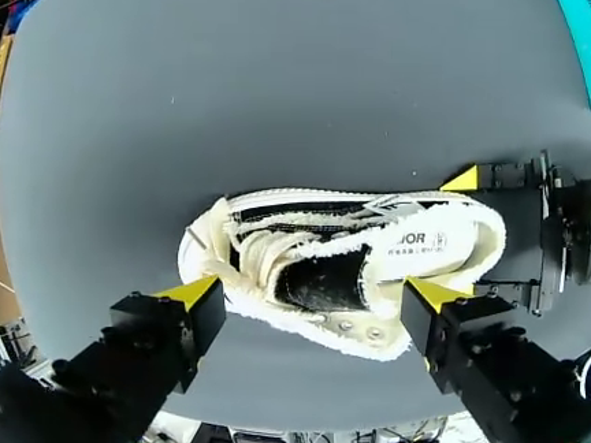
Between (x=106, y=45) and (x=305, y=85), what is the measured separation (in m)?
0.261

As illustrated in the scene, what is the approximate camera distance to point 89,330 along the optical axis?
311 millimetres

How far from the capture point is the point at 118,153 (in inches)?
10.30

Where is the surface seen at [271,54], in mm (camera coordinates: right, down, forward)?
(-24, -149, 227)

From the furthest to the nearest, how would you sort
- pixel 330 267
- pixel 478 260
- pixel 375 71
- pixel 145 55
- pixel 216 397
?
pixel 216 397, pixel 145 55, pixel 375 71, pixel 478 260, pixel 330 267

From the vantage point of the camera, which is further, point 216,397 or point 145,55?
point 216,397

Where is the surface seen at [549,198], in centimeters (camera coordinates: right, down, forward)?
(19.0, -0.8, 15.6)

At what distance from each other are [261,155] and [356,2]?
173 millimetres

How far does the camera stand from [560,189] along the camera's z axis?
0.151m

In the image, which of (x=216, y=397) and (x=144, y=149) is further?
(x=216, y=397)

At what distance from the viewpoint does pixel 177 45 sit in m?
0.237

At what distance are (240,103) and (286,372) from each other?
268 millimetres

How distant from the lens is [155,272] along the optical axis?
0.902 ft

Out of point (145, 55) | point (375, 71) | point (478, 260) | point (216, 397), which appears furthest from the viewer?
point (216, 397)

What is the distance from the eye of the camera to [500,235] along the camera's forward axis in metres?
0.180

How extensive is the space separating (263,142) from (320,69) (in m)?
0.082

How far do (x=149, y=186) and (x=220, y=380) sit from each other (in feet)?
0.736

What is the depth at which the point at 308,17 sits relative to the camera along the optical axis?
0.217 metres

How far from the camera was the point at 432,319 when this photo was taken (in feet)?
0.268

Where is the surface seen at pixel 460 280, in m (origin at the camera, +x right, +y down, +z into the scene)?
(0.125, 0.050, 0.195)

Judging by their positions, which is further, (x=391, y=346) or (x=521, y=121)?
(x=521, y=121)

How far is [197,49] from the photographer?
23.5cm

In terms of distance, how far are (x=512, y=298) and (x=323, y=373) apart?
0.192 meters
